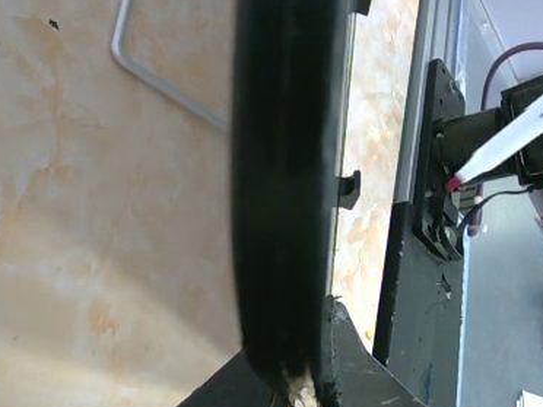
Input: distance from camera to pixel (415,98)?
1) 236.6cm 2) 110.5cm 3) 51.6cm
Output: 3
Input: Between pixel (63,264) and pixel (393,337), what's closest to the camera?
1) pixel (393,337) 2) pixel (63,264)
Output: 2
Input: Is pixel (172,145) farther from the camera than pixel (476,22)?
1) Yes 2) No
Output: 2
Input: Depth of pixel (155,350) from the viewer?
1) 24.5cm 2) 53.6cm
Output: 1
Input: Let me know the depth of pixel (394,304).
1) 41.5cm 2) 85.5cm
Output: 1
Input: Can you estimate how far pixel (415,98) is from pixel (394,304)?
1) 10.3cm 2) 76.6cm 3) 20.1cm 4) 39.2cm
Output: 3
